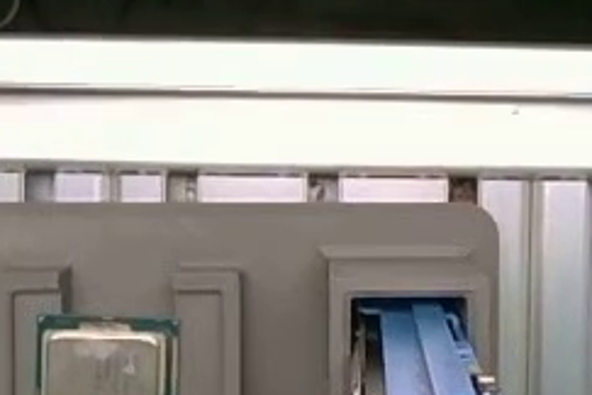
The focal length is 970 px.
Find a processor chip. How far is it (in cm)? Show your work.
Position in the image: (108, 369)
Edges: (36, 384), (173, 390)
Size in pixels = sqrt((173 - 36)**2 + (390 - 384)**2) = 137 px
Actual size ~ 3.5 cm
Distance from the camera = focal length * actual size / size in pixels = 970 * 3.5 / 137 = 24.8 cm
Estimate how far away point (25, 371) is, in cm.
25.4
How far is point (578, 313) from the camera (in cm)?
27.8
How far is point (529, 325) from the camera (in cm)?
27.7
